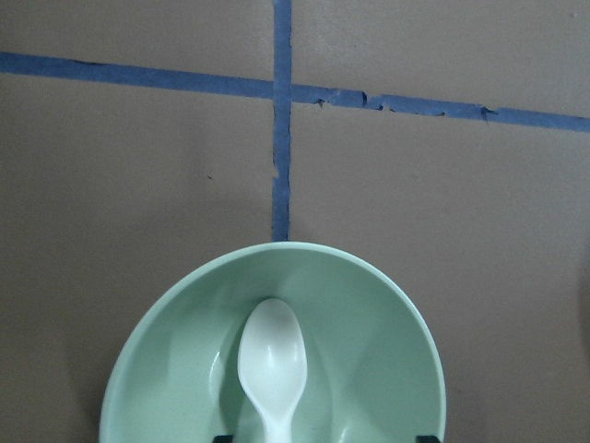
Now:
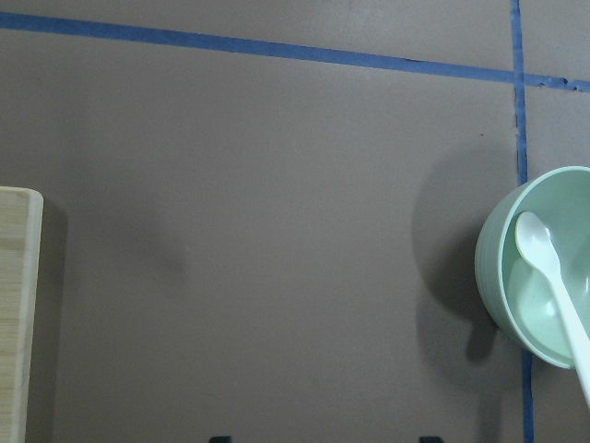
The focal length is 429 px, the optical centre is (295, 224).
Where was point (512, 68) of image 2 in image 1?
[271, 77]
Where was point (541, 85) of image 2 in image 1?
[321, 102]
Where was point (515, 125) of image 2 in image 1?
[272, 163]
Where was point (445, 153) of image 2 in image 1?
[141, 206]
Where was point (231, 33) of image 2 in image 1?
out of view
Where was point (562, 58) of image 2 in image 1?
[361, 63]
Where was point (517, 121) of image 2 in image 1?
[275, 156]
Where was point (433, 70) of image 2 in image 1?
[128, 79]
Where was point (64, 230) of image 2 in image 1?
out of view
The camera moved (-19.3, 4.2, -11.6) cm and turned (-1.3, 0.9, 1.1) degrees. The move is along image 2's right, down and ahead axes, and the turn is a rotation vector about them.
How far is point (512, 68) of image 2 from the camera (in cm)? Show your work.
Same point in image 1: (271, 77)
Lens distortion: small
With the camera's turn undone = (271, 77) rotated by (1.3, -0.9, -1.1) degrees = (261, 66)
Parallax in x = 261 - 512 = -251 px
Pixels from centre = 261 - 295 = -34 px
Depth = (focal length · move right - pixels from centre · move ahead) / parallax = (429 · (-19.3) - (-34) · (-11.6)) / (-251) = (-8279.7 - 394.4) / (-251) = -8674.1 / (-251) = 34.6 cm
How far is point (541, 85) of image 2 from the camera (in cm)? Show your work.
Same point in image 1: (321, 102)
Lens distortion: small
With the camera's turn undone = (321, 102) rotated by (1.3, -0.9, -1.1) degrees = (312, 91)
Parallax in x = 312 - 541 = -229 px
Pixels from centre = 312 - 295 = 17 px
Depth = (focal length · move right - pixels from centre · move ahead) / parallax = (429 · (-19.3) - 17 · (-11.6)) / (-229) = (-8279.7 - (-197.2)) / (-229) = -8082.5 / (-229) = 35.3 cm
